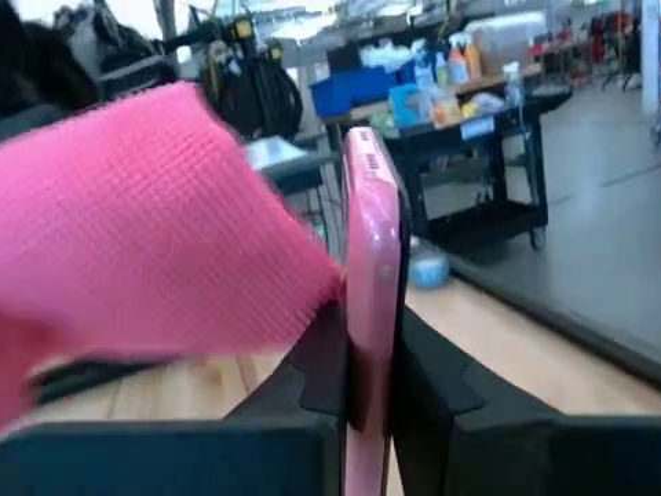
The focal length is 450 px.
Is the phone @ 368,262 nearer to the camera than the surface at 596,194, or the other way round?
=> The nearer one is the phone @ 368,262.
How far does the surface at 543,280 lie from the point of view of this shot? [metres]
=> Its depth is about 2.407 m.
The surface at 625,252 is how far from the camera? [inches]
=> I'd estimate 98.5 in.
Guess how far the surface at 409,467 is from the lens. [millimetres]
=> It's roughly 77 mm from the lens.
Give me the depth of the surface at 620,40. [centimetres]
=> Roughly 507.4 cm from the viewpoint.
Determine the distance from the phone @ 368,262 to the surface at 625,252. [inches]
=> About 115.6 in apart.
